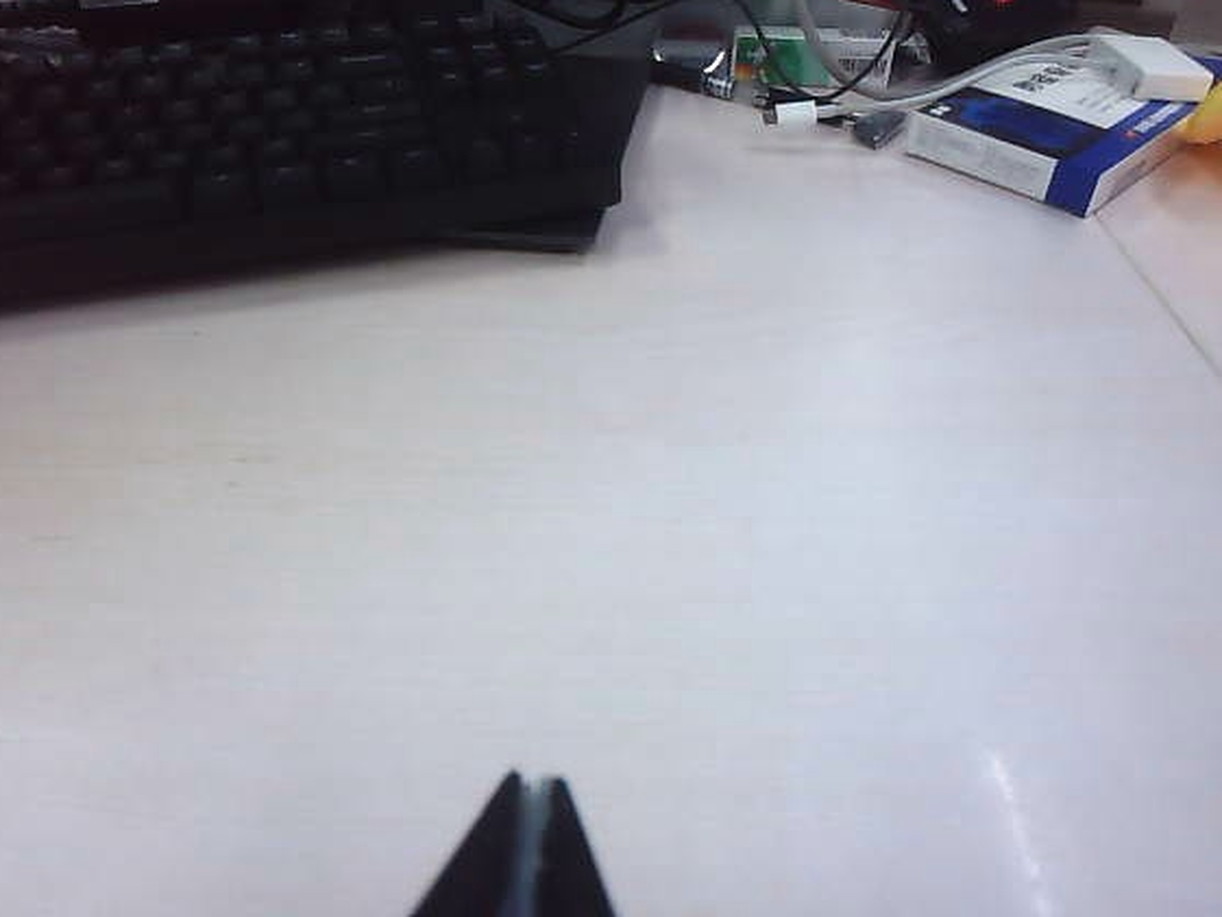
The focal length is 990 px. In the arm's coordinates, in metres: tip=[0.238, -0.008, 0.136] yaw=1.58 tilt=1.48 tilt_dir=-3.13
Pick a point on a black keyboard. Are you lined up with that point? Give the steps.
Black keyboard: at (245, 120)
Where the gripper would land, going straight down: below the picture
Offset right in the picture ≈ -0.144 m
Offset up in the picture ≈ 0.323 m
Picture right, in the arm's axes = (cos(yaw), sin(yaw)) = (cos(1.58), sin(1.58)) = (-0.009, 1.000)
Picture up, in the arm's axes = (-sin(yaw), cos(yaw)) = (-1.000, -0.009)
Move = offset right × picture right + offset up × picture up = -0.144 × (-0.009, 1.000) + 0.323 × (-1.000, -0.009) = (-0.322, -0.147) m
Goal = tip + move = (0.238, -0.008) + (-0.322, -0.147) = (-0.084, -0.155) m
Length of the move = √((-0.322)² + (-0.147)²) = 0.354 m
Lined up (within 0.02 m)? 0.354 ≥ 0.02, so no
